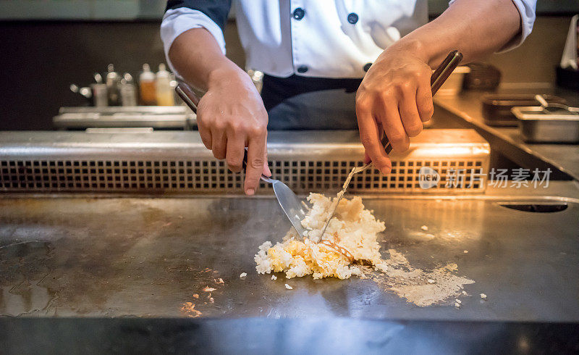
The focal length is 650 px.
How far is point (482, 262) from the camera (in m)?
0.811
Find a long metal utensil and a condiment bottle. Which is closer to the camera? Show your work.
Long metal utensil: at (386, 143), depth ≈ 80.5 cm
Condiment bottle: at (164, 88), depth ≈ 196.9 cm
Compare the depths: 80.5 < 196.9
Closer: long metal utensil
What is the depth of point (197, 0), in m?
0.987
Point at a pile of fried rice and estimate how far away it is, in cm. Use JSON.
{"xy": [328, 247], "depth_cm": 80.6}
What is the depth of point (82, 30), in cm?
208.9
